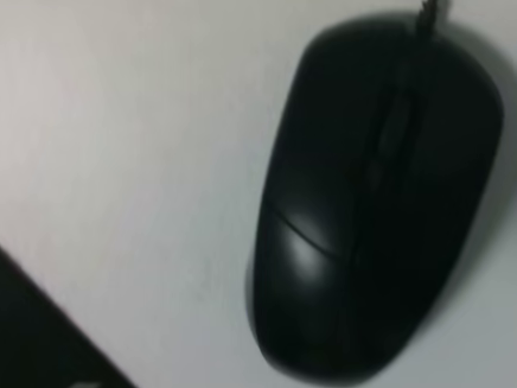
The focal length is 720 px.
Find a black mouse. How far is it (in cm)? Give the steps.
Position in the image: (389, 134)
Opposite edges: (275, 142), (477, 204)
Size in pixels = sqrt((477 - 275)^2 + (204 - 142)^2) = 211 px
Real size: about 5.6 cm
Depth = focal length * real size / size in pixels = 720 * 5.6 / 211 = 19.1 cm
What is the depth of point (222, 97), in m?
0.214
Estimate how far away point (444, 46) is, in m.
0.182
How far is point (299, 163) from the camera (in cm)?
18.6
